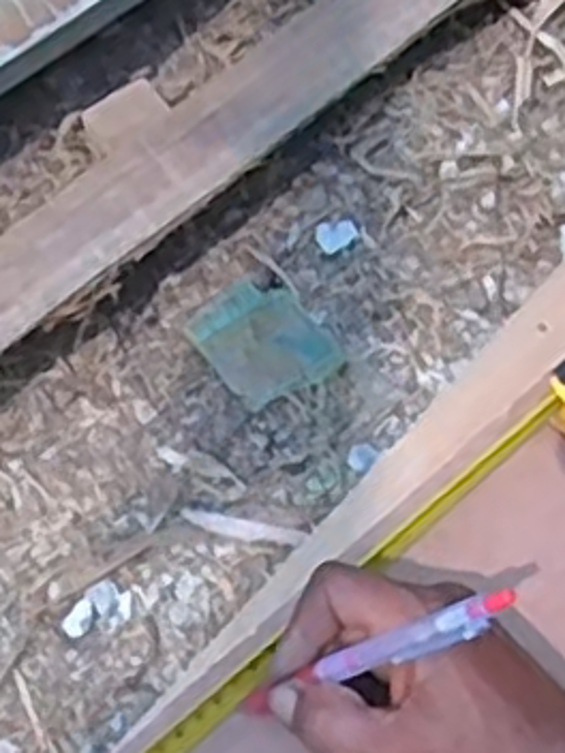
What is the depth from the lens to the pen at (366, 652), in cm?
44.6
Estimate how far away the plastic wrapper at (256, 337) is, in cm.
64.9
